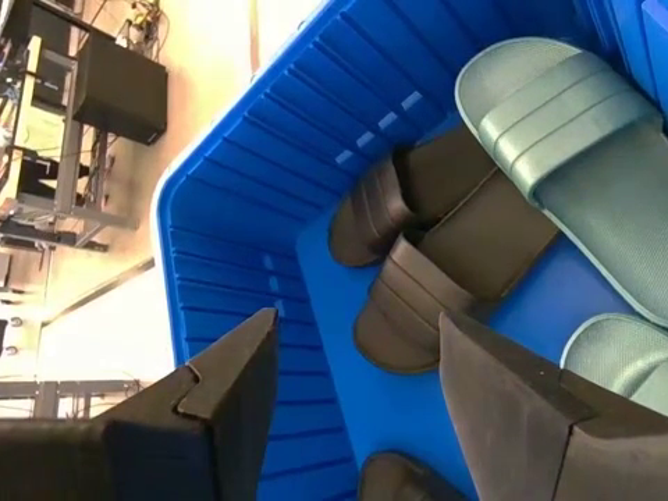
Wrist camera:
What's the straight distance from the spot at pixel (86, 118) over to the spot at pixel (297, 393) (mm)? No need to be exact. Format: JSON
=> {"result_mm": 3580}
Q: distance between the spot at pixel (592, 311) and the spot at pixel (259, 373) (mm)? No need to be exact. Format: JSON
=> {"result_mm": 361}
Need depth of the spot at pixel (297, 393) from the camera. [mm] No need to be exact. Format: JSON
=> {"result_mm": 475}
